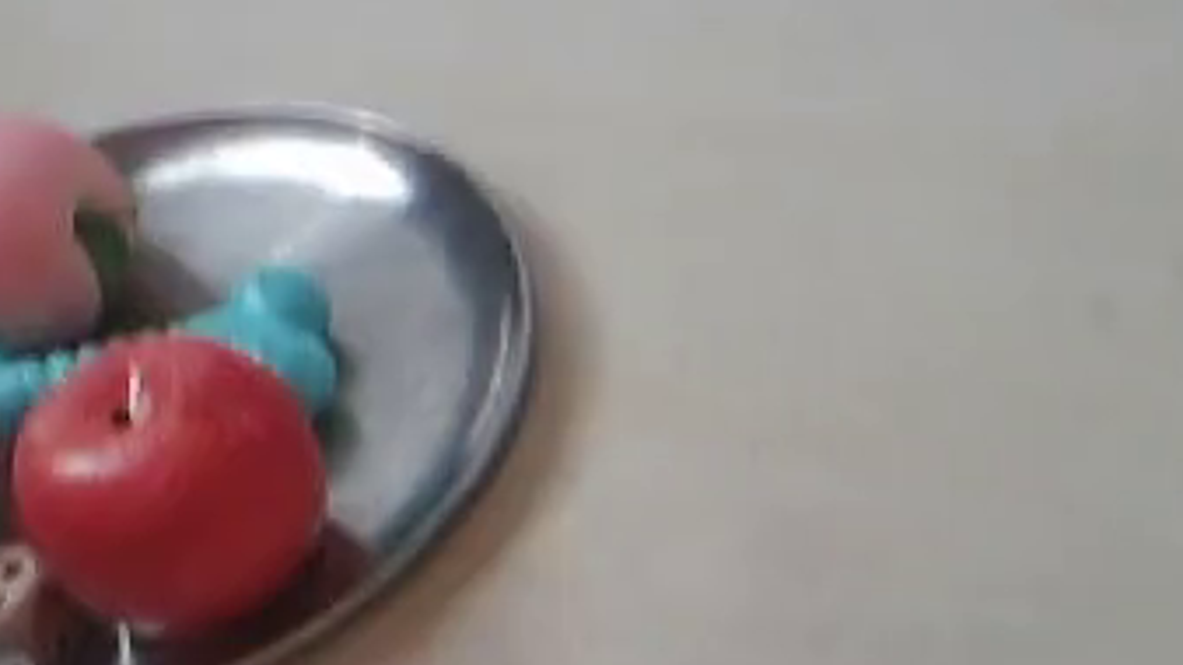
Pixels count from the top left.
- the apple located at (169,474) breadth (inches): 3.0
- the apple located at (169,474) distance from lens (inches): 16.7
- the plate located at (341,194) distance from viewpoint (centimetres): 59.0
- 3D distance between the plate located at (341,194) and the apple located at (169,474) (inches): 7.5
